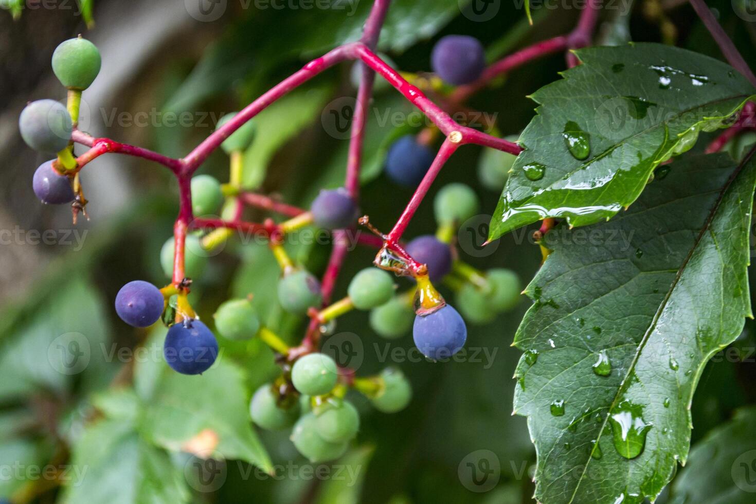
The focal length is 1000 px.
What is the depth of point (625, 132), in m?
0.12
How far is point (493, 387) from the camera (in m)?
0.18
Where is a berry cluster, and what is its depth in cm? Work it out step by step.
Pixel: (295, 288)
Edges: (22, 133), (491, 319)
Apparent size = sqrt((491 - 22)^2 + (319 - 133)^2) = 505 px
Actual size ≈ 6.9 cm
Depth = focal length * actual size / apparent size = 1000 * 6.9 / 505 = 13.7 cm
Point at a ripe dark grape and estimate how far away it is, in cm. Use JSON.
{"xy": [190, 347], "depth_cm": 11.9}
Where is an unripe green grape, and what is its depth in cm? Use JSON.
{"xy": [315, 441], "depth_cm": 13.7}
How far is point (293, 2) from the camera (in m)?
0.18
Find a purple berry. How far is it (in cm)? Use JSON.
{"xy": [439, 333], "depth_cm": 11.6}
